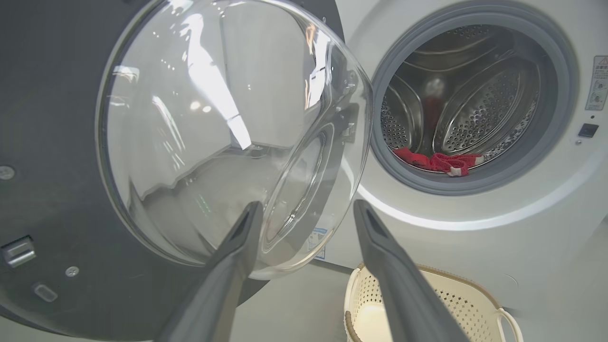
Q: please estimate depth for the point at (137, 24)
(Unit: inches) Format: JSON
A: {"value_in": 5.0}
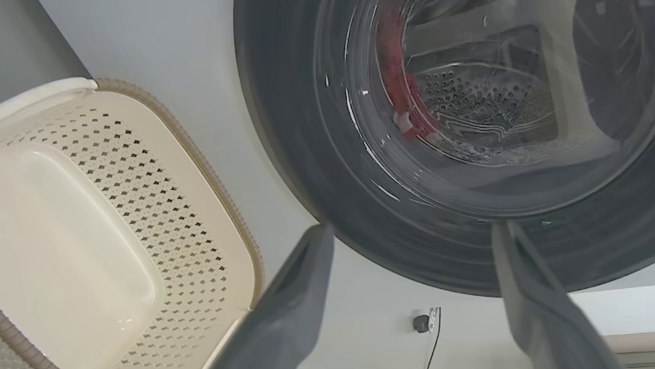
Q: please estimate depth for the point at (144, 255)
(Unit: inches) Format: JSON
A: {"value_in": 19.1}
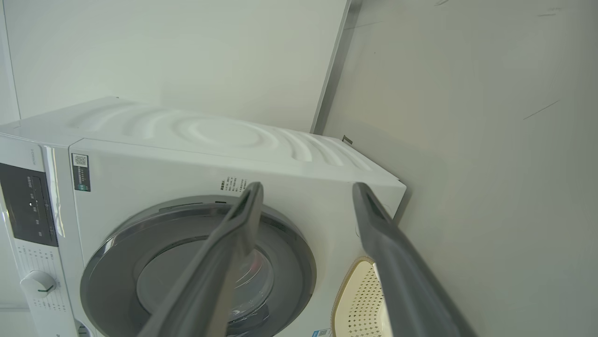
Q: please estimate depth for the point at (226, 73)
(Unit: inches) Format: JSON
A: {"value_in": 33.5}
